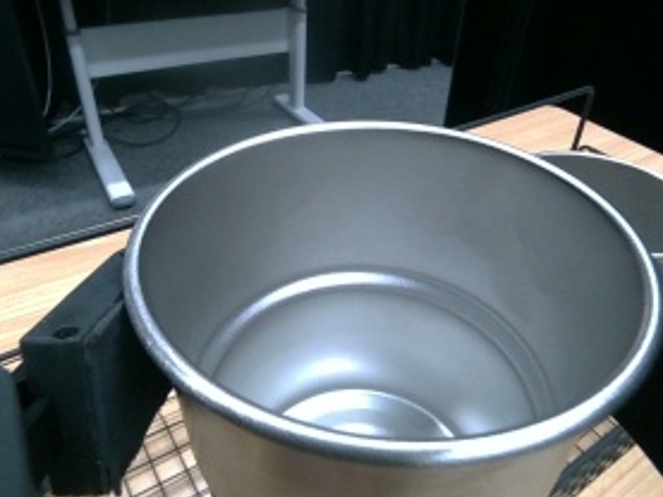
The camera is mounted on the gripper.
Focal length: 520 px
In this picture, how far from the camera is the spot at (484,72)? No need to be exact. 1.5 m
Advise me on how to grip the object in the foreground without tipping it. Hold it firmly by its side wall or rim and keep it upright while moving it slowly.
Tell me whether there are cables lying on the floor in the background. Yes, there are cables lying on the floor in the background.
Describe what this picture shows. An open, empty silver metal container sits close to the camera beside a black gripper part, with a wire rack, a wooden surface, another round container and a grey-floored room with a white-legged stand behind it.
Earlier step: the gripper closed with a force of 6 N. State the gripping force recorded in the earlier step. 6 N
